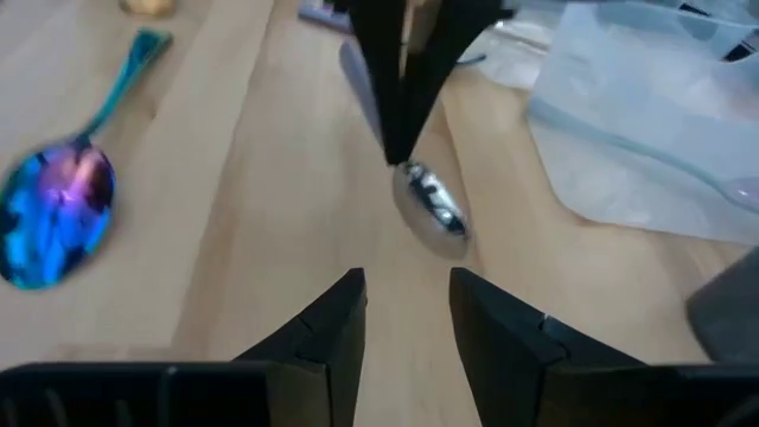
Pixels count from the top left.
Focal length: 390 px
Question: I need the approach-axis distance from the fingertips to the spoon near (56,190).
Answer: 6.3 cm from the fingertips.

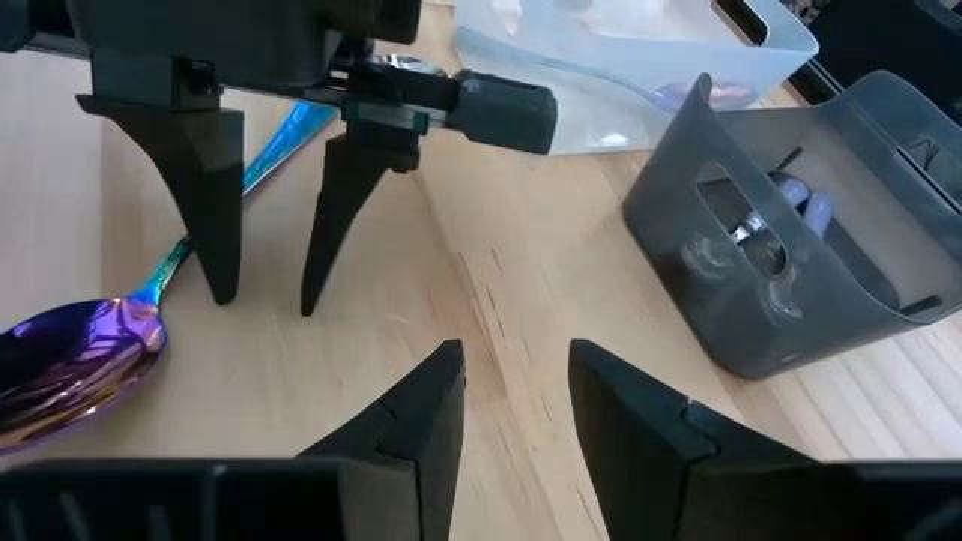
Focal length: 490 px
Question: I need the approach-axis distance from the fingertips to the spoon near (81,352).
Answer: 3.7 cm from the fingertips.

